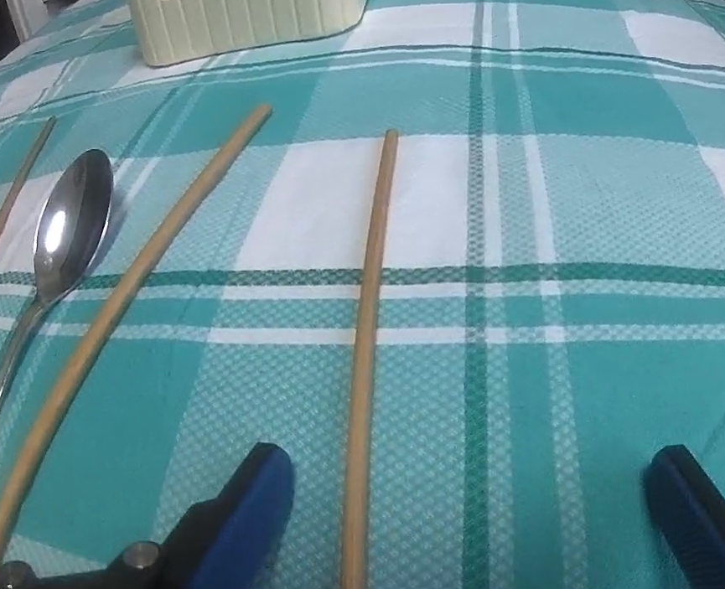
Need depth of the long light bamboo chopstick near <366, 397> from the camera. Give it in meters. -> 0.130 meters.
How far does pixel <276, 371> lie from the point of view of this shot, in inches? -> 5.5 inches.
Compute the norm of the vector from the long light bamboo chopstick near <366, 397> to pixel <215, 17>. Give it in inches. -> 10.7 inches.
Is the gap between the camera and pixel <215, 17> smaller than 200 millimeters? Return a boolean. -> False
